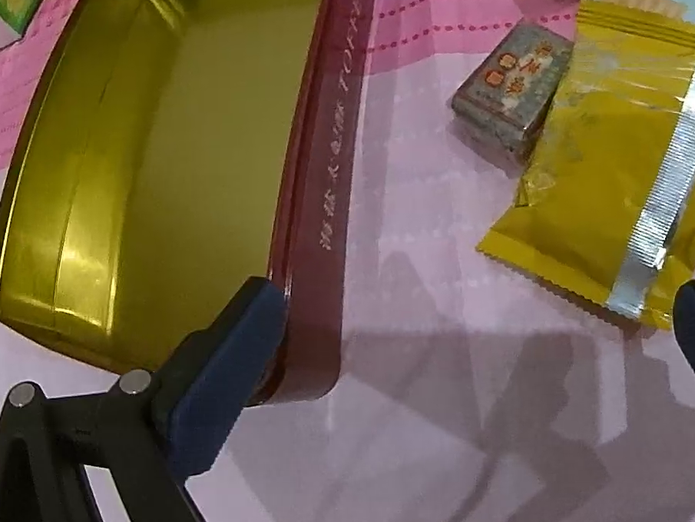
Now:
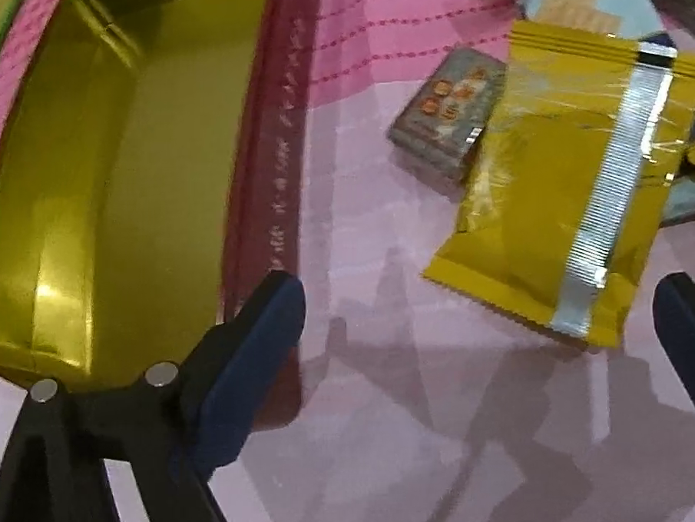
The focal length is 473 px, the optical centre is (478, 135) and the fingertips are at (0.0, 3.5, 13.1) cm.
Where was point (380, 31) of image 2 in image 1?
[441, 3]
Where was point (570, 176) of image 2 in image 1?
[635, 155]
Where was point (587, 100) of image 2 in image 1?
[655, 81]
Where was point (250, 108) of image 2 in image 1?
[311, 70]
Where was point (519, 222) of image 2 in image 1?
[582, 198]
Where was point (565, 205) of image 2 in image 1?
[629, 183]
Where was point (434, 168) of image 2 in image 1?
[496, 140]
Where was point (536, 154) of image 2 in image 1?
[602, 131]
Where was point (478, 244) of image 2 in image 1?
[537, 218]
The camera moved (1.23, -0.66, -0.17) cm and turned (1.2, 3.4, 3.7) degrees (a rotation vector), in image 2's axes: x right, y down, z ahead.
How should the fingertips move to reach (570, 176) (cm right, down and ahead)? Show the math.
In image 1: (635, 155)
Lens distortion: too large to triangulate
Estimated depth ≈ 14.6 cm
Right of the camera = (x − centre x) × depth / focal length = (570 − 478) × 14.6 / 473 = 2.8 cm
Down from the camera = (y − centre y) × depth / focal length = (176 − 135) × 14.6 / 473 = 1.3 cm
Offset = (right, down, depth) − fingertips = (2.8, 1.3, 14.6) − (0.0, 3.5, 13.1) = (2.8, -2.2, 1.5) cm
Would closing now pinch that exact spot? no
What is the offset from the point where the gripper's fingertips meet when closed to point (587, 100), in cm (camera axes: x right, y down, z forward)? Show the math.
In image 1: (655, 81)
Lens distortion: too large to triangulate
Estimated depth ≈ 15.1 cm
Right of the camera = (x − centre x) × depth / focal length = (587 − 478) × 15.1 / 473 = 3.5 cm
Down from the camera = (y − centre y) × depth / focal length = (100 − 135) × 15.1 / 473 = -1.1 cm
Offset = (right, down, depth) − fingertips = (3.5, -1.1, 15.1) − (0.0, 3.5, 13.1) = (3.5, -4.6, 2.0) cm
Would closing now pinch that exact spot? no
